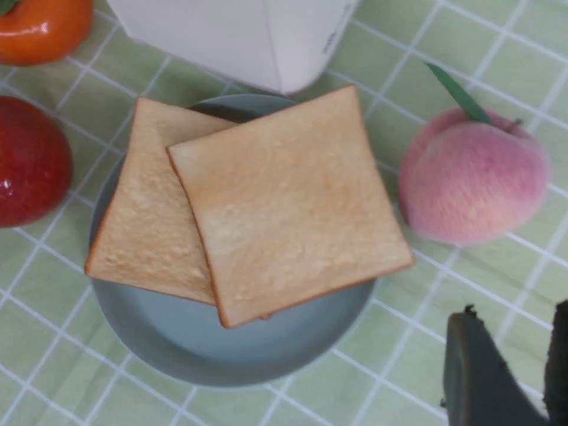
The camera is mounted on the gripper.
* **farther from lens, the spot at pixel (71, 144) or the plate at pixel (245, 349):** the spot at pixel (71, 144)
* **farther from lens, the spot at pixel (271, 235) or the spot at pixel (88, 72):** the spot at pixel (88, 72)
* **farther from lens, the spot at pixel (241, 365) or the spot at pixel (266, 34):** the spot at pixel (241, 365)
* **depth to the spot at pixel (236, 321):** 31 cm
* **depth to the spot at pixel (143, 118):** 34 cm
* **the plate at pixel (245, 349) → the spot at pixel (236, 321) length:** 4 cm
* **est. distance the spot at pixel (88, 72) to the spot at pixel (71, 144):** 6 cm
